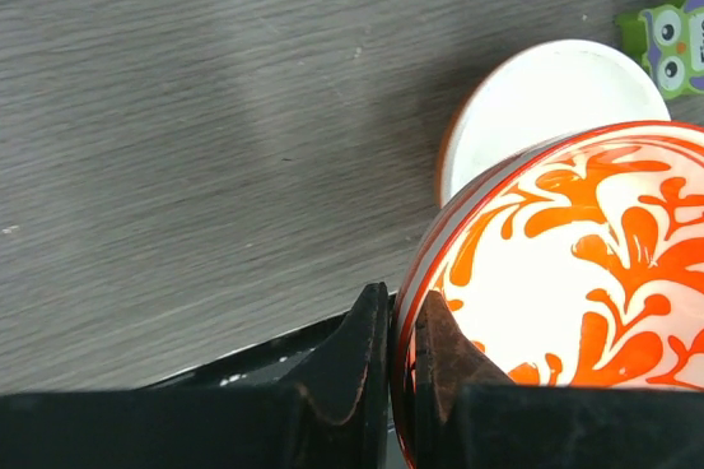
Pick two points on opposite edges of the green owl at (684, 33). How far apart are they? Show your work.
Real span ≈ 5.2 cm
Endpoints: (674, 0), (703, 92)
Span in the image = sqrt((703 - 674)^2 + (92 - 0)^2) = 96 px
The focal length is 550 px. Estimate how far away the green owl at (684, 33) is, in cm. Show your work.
Depth = focal length * real span / span in the image = 550 * 5.2 / 96 = 29.8 cm
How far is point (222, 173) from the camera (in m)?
0.24
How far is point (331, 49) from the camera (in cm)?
24.2
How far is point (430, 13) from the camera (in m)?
0.25
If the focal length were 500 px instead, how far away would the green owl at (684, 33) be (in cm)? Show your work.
Depth = focal length * real span / span in the image = 500 * 5.2 / 96 = 27.1 cm
